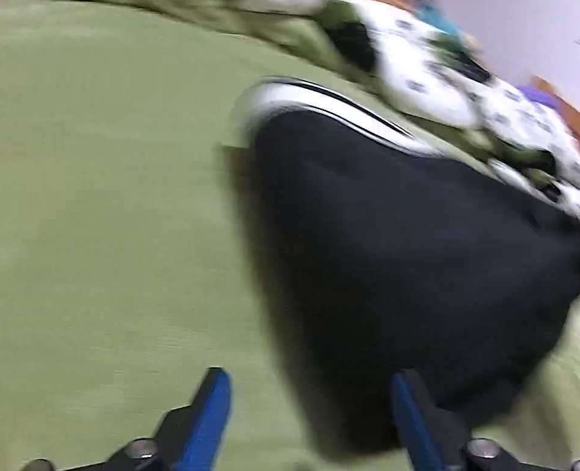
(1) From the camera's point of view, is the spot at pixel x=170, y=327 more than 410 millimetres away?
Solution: no
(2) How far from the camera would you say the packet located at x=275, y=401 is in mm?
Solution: packet not visible
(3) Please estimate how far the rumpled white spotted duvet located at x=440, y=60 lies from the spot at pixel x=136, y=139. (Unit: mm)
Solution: 804 millimetres
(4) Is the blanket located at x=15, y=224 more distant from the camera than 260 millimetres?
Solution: no
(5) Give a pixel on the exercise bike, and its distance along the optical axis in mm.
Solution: not in view
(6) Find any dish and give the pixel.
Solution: not visible
